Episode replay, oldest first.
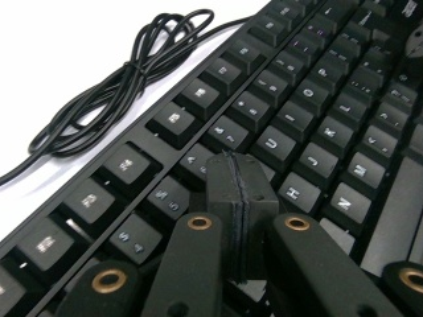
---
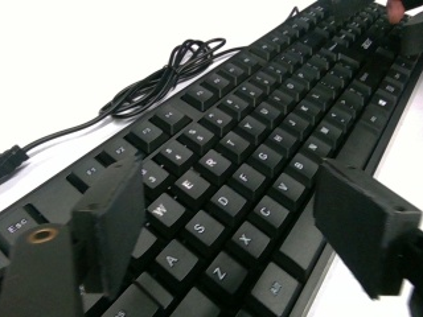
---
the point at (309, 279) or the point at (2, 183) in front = point at (309, 279)
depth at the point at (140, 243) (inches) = 5
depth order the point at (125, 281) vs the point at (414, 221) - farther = point at (125, 281)
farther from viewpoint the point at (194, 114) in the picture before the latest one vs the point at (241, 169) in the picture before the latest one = point at (194, 114) in the picture before the latest one
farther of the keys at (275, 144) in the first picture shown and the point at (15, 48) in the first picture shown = point at (15, 48) in the first picture shown
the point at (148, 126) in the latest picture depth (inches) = 6
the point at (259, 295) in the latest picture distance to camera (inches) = 5
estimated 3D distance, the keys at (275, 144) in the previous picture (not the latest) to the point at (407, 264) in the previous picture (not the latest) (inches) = 3
